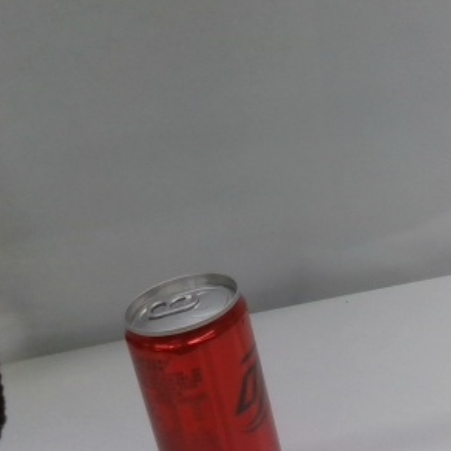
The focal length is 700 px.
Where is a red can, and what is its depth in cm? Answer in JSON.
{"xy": [189, 325], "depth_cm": 29.7}
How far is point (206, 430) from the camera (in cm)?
30.4
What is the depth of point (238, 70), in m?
0.575
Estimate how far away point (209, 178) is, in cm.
60.1
